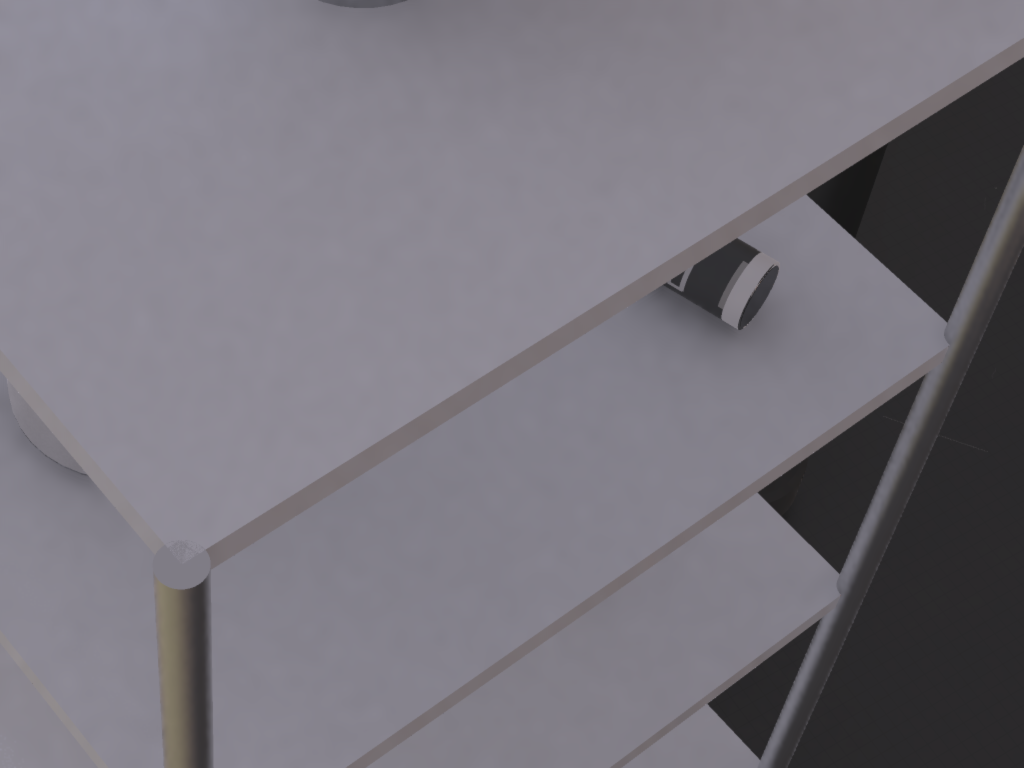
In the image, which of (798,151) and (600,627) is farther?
(600,627)

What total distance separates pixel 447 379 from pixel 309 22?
4.62 inches

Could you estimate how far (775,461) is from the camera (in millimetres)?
727

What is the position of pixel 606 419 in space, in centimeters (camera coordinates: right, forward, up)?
(3.0, 73.0, -1.1)

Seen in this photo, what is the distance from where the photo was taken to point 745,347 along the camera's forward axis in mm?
752

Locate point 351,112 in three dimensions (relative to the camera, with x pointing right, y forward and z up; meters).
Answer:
(-0.040, 0.571, 0.068)

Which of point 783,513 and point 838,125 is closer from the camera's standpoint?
point 838,125

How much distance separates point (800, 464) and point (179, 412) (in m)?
0.83

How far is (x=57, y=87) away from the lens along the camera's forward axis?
0.57m

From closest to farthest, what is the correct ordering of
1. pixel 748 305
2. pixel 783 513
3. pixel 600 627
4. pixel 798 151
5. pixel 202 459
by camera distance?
pixel 202 459
pixel 798 151
pixel 748 305
pixel 600 627
pixel 783 513

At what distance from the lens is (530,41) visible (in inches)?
23.29

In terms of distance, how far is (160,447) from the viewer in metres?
0.51

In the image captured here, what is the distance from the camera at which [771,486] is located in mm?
1301

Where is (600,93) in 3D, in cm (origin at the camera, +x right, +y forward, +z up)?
(2.3, 58.3, 7.5)

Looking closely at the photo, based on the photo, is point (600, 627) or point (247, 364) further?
point (600, 627)

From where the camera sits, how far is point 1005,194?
70.3cm

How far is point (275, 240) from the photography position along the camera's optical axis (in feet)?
1.79

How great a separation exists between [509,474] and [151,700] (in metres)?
0.13

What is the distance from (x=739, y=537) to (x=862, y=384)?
0.17 m

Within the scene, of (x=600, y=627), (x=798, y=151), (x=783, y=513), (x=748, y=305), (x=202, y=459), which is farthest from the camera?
(x=783, y=513)

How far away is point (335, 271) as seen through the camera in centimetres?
54.1

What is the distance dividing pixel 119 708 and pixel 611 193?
0.22 m

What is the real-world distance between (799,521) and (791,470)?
1.52 inches
